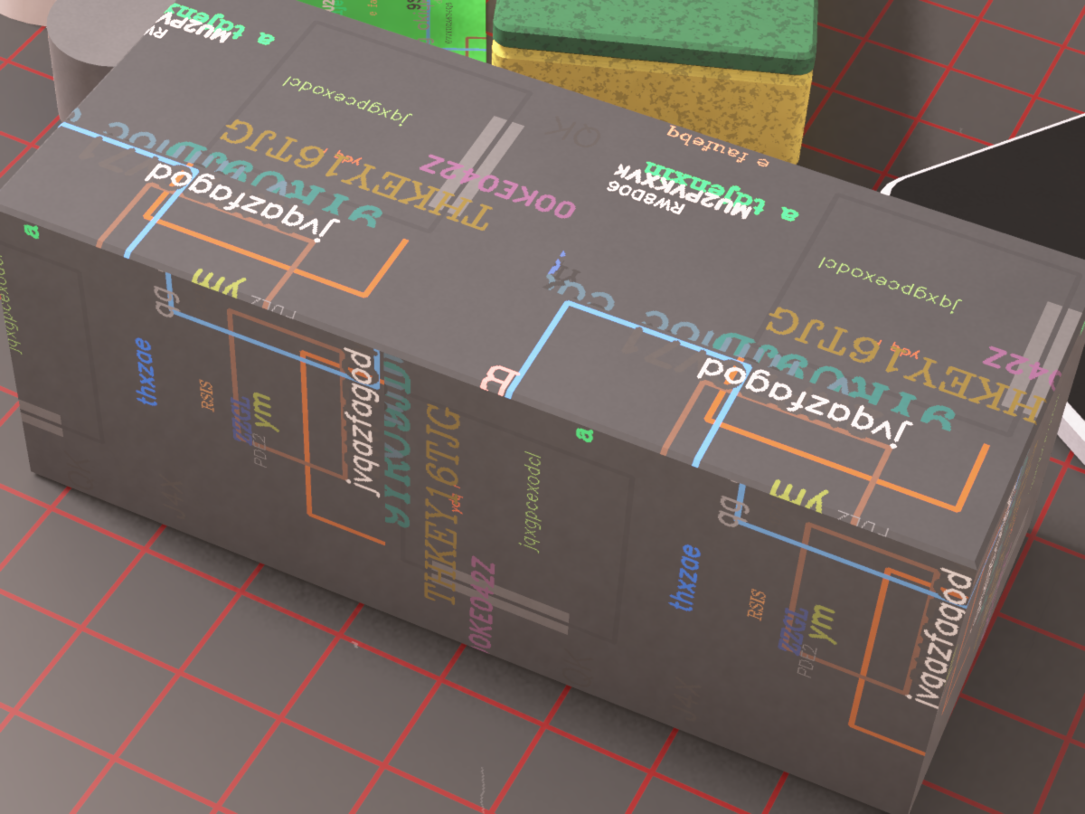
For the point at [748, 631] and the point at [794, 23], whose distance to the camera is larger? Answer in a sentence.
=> The point at [794, 23] is deeper.
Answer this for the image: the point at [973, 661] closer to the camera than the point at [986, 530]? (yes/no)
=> No.
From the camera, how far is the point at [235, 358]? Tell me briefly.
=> 39.7 centimetres.
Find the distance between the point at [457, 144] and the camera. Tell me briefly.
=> Roughly 41.2 centimetres.
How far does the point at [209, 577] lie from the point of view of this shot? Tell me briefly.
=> Depth: 43.3 centimetres.
